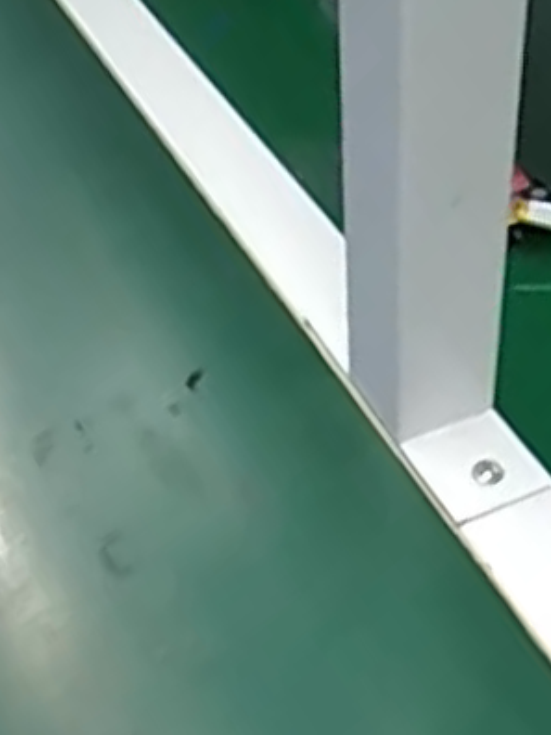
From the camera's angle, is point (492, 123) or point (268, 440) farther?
point (268, 440)

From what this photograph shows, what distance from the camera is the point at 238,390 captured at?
0.450 m

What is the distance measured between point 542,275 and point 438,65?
0.670 ft

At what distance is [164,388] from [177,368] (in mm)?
11

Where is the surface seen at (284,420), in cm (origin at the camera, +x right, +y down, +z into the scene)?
(0.3, 1.9, 44.0)

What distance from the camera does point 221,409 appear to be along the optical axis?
0.449 metres

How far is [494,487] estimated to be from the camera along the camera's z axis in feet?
1.345

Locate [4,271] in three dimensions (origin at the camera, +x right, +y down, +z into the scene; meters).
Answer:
(-0.115, -0.041, 0.516)

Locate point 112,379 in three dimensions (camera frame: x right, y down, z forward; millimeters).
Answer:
(-61, 4, 458)

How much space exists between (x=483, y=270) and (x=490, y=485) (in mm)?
77

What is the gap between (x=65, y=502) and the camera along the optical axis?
1.392ft

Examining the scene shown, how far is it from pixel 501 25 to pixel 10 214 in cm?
28.5

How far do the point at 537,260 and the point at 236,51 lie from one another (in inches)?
12.49

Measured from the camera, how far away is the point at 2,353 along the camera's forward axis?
47.4 centimetres

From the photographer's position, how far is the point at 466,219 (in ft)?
1.199

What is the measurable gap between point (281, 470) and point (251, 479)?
11 mm

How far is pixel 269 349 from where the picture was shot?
0.458 meters

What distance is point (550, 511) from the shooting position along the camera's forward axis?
40.7 cm

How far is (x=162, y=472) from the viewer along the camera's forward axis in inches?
16.88
